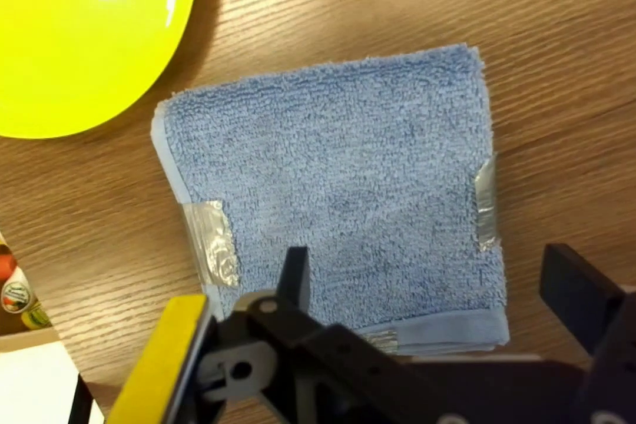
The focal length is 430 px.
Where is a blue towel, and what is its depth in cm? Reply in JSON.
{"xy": [341, 194], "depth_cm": 23.0}
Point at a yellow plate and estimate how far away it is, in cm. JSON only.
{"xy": [65, 65], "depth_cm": 23.5}
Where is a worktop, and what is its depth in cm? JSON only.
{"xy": [594, 148], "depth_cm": 24.5}
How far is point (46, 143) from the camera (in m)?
0.250
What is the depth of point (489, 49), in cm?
23.4
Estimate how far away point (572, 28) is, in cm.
23.0
